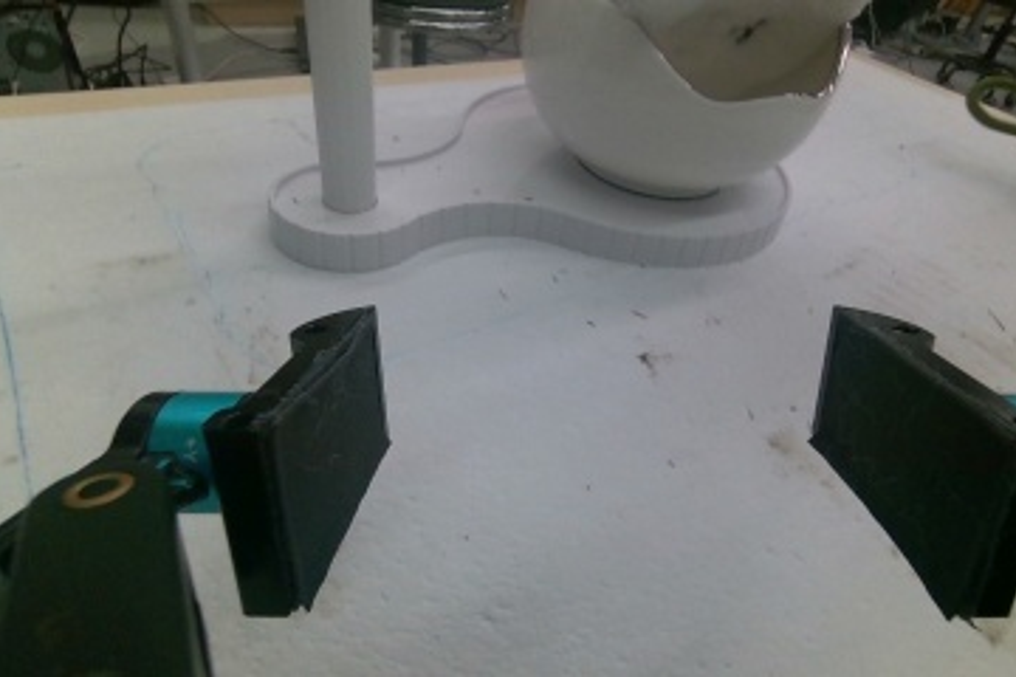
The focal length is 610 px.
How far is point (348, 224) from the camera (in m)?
0.22
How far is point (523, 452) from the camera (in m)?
0.17
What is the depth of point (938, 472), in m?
0.08
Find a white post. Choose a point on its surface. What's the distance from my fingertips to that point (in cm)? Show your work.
Where the fingertips would meet: at (603, 372), depth ≈ 11.2 cm
White post: at (359, 190), depth ≈ 22.5 cm
Forward = object depth - fingertip depth = 22.5 - 11.2 = 11.3 cm
Right of the fingertips ≈ -7.9 cm
Down from the fingertips ≈ -6.0 cm
Total distance = √(forward² + right² + down²) = √(11.3² + (-7.9)² + (-6.0)²) = 15.0 cm
